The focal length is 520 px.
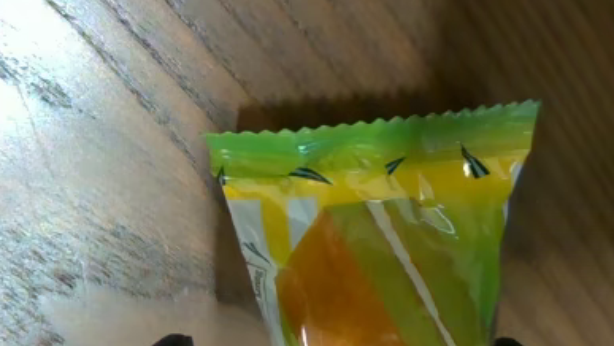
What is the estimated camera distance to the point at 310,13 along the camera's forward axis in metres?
0.090

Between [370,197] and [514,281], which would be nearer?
[370,197]

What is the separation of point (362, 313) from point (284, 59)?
0.047 m

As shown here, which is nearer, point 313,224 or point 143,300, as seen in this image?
point 313,224

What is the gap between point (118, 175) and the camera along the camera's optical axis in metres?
0.097

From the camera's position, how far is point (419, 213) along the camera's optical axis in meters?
0.088

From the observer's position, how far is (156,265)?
0.105 m

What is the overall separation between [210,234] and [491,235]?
0.054 m

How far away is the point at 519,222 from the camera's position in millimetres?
110

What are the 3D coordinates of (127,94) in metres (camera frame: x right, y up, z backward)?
(-0.031, 0.014, -0.092)

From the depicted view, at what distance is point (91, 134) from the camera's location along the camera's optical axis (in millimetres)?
94

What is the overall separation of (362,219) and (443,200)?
1.5cm

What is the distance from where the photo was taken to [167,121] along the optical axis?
9.5cm

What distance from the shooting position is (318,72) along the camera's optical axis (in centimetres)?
9.4

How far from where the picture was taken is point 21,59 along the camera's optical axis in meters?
0.089

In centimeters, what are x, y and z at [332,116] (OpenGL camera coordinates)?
(0.5, 1.1, -9.7)

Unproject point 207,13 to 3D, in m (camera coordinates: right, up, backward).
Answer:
(-0.017, 0.027, -0.089)

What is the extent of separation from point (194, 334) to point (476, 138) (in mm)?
71

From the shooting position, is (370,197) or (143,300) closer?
(370,197)

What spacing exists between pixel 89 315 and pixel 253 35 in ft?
0.215
